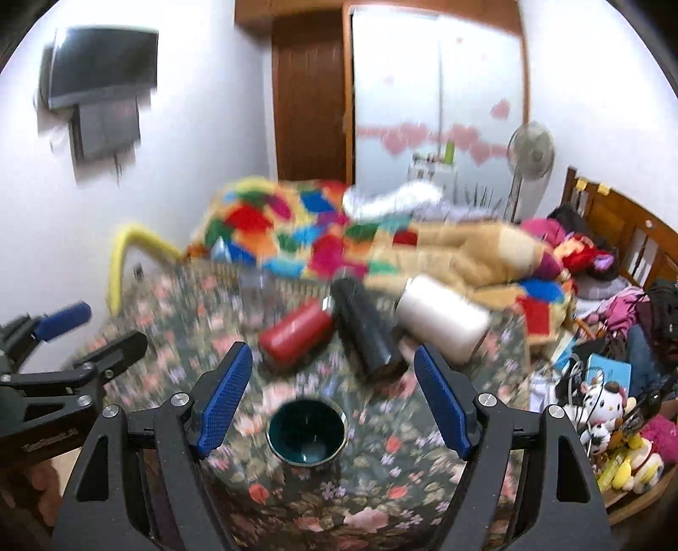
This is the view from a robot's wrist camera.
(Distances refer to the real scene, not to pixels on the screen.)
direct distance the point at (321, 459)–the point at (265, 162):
2.93 meters
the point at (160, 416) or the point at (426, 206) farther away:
The point at (426, 206)
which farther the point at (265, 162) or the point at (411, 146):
The point at (265, 162)
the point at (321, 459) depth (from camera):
0.25 meters
